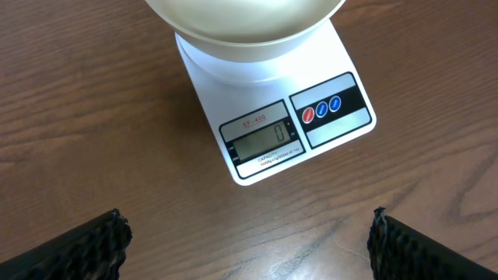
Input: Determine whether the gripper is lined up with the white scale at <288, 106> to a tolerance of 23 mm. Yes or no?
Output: No
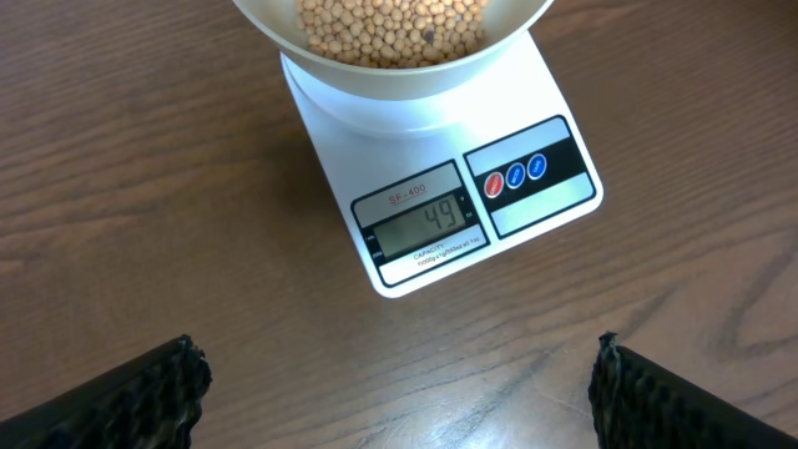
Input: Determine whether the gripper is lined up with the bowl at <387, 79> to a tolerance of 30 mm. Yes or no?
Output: No
